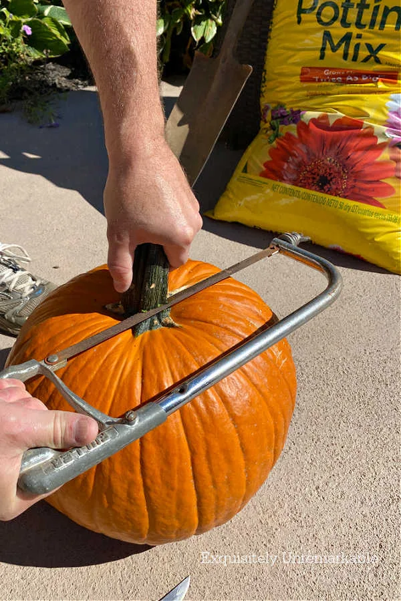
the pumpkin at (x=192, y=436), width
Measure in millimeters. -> Roughly 309 mm.
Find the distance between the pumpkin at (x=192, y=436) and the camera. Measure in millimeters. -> Roughly 865 mm.
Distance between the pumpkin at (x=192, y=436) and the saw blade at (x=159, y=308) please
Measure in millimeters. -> Roughly 147 mm.
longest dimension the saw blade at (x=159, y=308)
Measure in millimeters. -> Roughly 281 mm.
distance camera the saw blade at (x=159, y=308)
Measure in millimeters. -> Roughly 910 mm.
